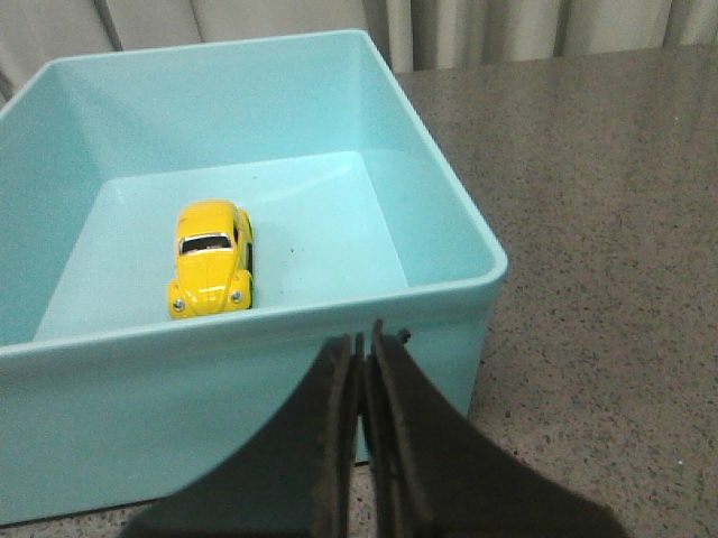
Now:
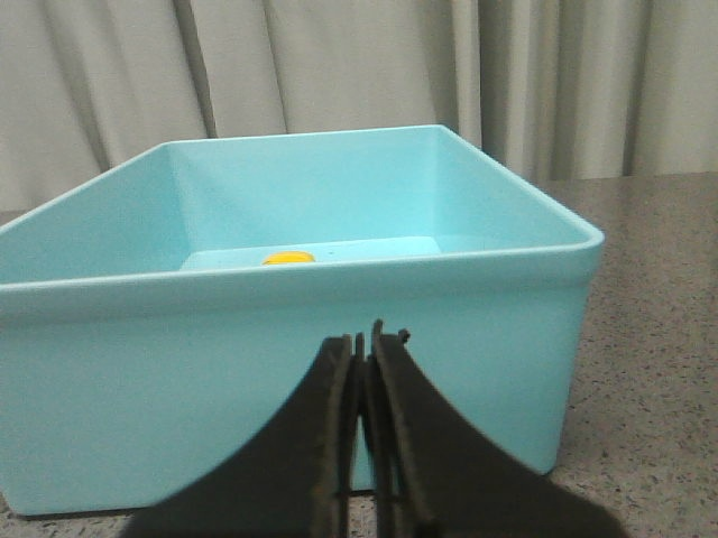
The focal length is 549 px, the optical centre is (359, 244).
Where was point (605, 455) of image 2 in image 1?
[507, 415]
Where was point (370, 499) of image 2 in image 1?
hidden
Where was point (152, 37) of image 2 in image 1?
out of view
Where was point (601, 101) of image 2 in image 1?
out of view
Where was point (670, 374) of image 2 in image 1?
[572, 319]
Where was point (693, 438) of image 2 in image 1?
[585, 391]
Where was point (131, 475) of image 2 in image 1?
[72, 491]
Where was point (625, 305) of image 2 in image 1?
[540, 235]
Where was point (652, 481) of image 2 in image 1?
[545, 441]
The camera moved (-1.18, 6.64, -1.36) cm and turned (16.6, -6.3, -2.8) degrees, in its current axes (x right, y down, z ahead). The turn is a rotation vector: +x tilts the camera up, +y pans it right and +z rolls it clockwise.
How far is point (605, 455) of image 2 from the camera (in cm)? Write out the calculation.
Same point in image 1: (507, 415)
Lens distortion: small
Corrected for the turn = (507, 415) rotated by (-16.6, 6.3, 2.8) degrees = (589, 636)
Disparity in y = 636 - 455 = 181 px
Pixels from centre = 636 - 244 = 392 px
Depth = (focal length × move down - pixels from centre × move ahead) / disparity = (549 × 6.64 - 392 × (-1.36)) / 181 = (3645.36 - (-533.12)) / 181 = 4178.48 / 181 = 23.1 cm
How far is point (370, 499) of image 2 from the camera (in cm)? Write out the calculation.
Same point in image 1: hidden, so can't triangulate
Depth ≈ 21.7 cm
